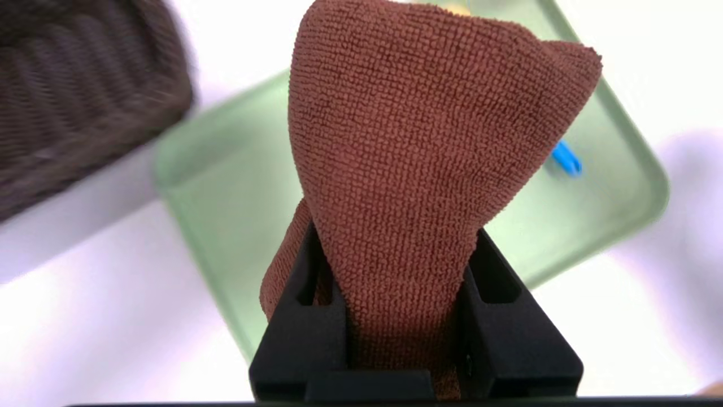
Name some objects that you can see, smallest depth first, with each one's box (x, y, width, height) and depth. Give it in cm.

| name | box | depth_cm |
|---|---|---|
| blue plastic object | [552, 141, 30, 36] | 30.1 |
| green tray | [156, 0, 512, 360] | 32.1 |
| dark brown wicker basket | [0, 0, 192, 222] | 32.2 |

